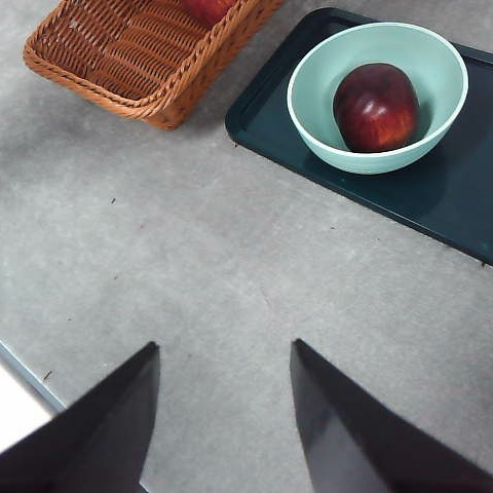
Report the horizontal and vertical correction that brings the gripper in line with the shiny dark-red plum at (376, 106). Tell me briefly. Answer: Roughly 10.4 centimeters to the right and 4.6 centimeters up.
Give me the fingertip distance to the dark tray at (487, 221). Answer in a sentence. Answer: Distance is 27.2 centimeters.
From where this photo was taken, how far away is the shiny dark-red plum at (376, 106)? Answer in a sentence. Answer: The depth is 31.7 centimeters.
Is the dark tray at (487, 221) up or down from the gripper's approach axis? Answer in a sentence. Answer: In gripper coordinates, pointing straight at the dark tray at (487, 221) requires the gripper to move down.
